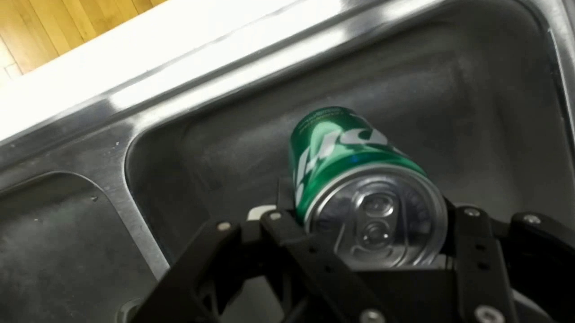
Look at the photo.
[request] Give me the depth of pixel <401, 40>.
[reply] 0.342 metres
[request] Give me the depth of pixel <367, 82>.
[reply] 0.364 metres
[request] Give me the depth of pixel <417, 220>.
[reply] 0.129 metres
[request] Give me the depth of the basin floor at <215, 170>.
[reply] 0.405 metres
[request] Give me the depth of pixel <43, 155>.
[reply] 0.296 metres
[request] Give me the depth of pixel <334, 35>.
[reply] 0.259 metres
